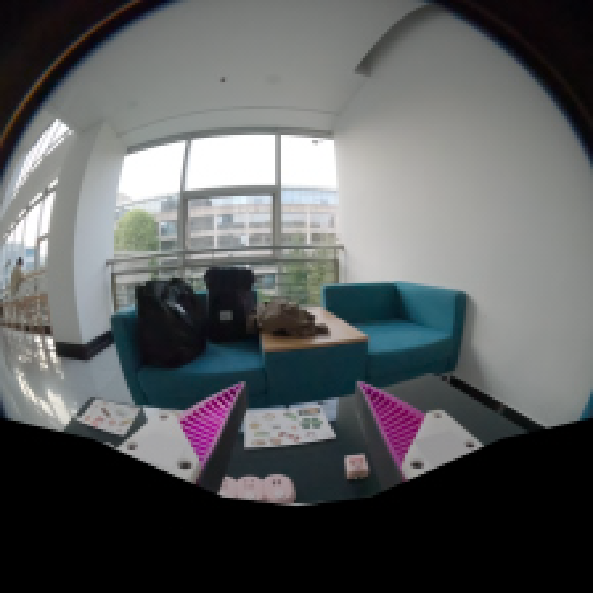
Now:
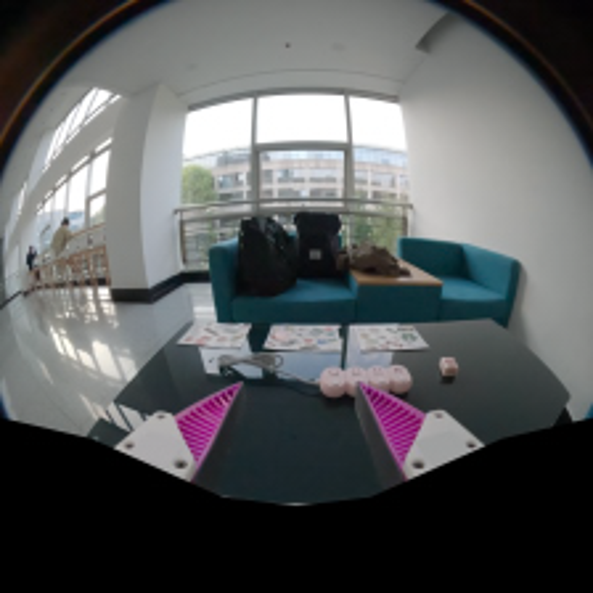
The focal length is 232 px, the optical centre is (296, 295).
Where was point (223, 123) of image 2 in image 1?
[156, 167]
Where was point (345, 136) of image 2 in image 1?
[274, 179]
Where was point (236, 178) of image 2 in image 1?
[165, 228]
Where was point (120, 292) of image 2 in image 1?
[60, 345]
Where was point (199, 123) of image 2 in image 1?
[136, 166]
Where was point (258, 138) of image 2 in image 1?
[187, 185]
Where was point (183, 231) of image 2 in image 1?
[115, 284]
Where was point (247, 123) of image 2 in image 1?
[178, 168]
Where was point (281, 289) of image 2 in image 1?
[186, 359]
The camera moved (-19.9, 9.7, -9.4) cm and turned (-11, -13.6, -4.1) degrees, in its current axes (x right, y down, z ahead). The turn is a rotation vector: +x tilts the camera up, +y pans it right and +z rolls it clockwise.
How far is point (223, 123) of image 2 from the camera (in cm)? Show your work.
Same point in image 1: (156, 167)
Lens distortion: too large to triangulate
Estimated depth ≈ 265.0 cm
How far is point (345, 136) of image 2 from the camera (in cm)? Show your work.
Same point in image 1: (274, 179)
Lens distortion: too large to triangulate
Estimated depth ≈ 263.6 cm
